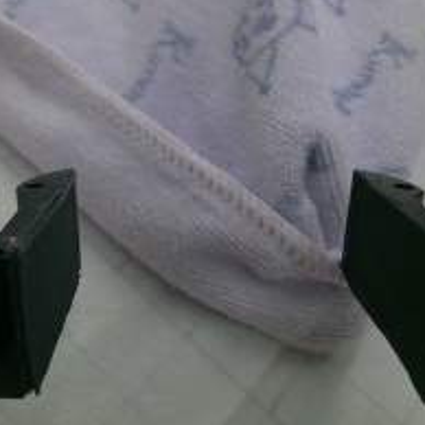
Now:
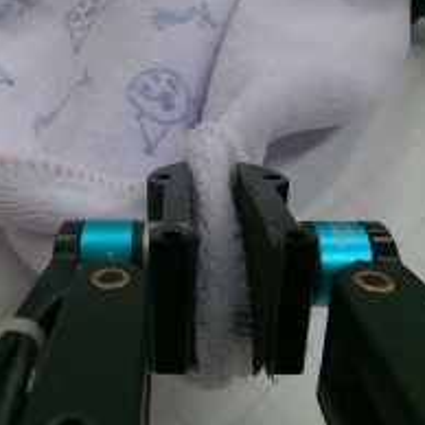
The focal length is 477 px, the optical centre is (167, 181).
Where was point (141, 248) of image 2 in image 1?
on the gripper
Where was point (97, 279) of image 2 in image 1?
on the gripper
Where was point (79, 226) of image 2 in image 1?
on the gripper
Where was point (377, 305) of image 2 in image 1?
on the gripper
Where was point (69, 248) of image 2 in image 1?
on the gripper
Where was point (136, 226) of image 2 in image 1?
on the gripper
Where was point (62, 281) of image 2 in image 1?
on the gripper
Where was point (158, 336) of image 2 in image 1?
on the gripper
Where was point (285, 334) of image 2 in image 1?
on the gripper
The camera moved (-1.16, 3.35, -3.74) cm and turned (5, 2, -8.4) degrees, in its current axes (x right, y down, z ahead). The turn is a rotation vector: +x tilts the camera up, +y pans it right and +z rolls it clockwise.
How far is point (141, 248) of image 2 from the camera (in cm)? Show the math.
Same point in image 1: it moves with the camera, so can't triangulate
Depth by eye ≈ 8.0 cm
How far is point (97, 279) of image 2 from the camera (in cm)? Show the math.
Same point in image 1: it moves with the camera, so can't triangulate
Depth by eye ≈ 6.9 cm
